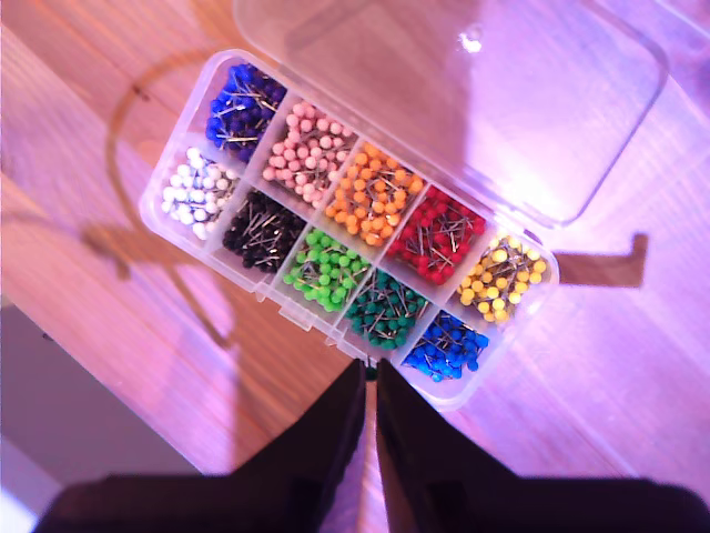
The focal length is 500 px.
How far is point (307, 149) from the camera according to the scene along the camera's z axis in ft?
0.542

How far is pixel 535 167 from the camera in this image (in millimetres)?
164

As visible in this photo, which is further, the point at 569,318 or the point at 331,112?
the point at 569,318

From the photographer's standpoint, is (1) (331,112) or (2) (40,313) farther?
(2) (40,313)

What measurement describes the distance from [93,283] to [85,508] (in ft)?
0.538

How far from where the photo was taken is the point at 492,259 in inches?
6.50

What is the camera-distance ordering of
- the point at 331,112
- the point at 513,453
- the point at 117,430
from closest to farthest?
the point at 331,112
the point at 513,453
the point at 117,430

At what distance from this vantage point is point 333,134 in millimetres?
166

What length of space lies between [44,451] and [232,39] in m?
0.196

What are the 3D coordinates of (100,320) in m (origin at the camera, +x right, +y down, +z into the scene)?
(-0.105, 0.020, 0.201)

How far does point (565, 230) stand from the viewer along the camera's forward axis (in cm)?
16.8

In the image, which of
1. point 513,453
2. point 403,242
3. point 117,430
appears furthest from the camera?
point 117,430

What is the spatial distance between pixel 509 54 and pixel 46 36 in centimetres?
15.7

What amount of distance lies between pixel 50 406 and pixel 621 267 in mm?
235

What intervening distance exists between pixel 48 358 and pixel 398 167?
0.165m

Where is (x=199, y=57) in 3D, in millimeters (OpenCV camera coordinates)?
(-55, -71, 169)

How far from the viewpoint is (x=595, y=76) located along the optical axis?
0.155 m

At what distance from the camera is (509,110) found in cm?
16.1

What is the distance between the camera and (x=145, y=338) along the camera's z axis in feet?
0.659

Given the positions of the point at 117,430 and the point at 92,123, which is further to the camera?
the point at 117,430

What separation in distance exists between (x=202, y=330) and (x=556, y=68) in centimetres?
15.5

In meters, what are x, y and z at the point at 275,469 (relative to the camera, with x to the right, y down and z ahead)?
(-0.014, 0.031, 0.079)

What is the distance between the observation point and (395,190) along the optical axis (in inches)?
6.58
